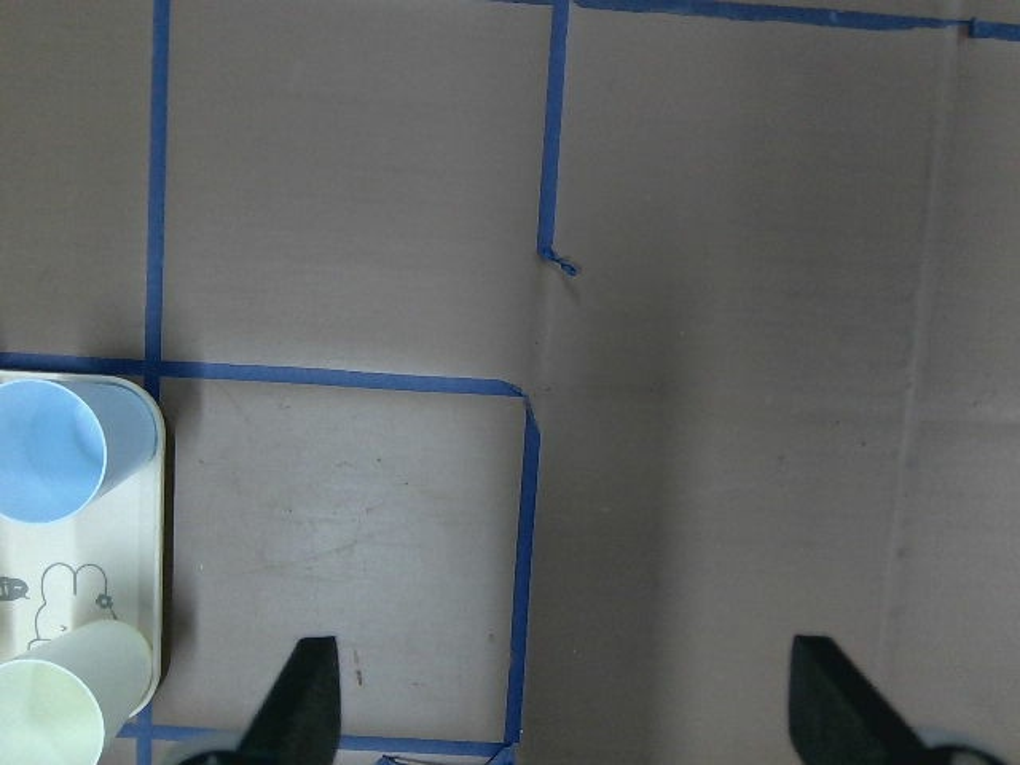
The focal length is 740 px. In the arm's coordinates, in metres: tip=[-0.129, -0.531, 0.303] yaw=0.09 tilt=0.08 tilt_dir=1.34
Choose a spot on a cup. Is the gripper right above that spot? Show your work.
Cup: pixel (75, 439)
Going straight down, the gripper lands at: (525, 458)
Error right in the picture ≈ -0.282 m
Error up in the picture ≈ 0.020 m
Picture right, in the arm's axes = (cos(yaw), sin(yaw)) = (cos(0.09), sin(0.09)) = (0.996, 0.090)
Picture up, in the arm's axes = (-sin(yaw), cos(yaw)) = (-0.090, 0.996)
Move = error right * picture right + error up * picture up = -0.282 * (0.996, 0.090) + 0.020 * (-0.090, 0.996) = (-0.283, -0.005) m
Goal = tip + move = (-0.129, -0.531) + (-0.283, -0.005) = (-0.412, -0.536) m
Length of the move = sqrt((-0.283)^2 + (-0.005)^2) = 0.283 m
Lined up (within 0.02 m)? 0.283 >= 0.02, so no
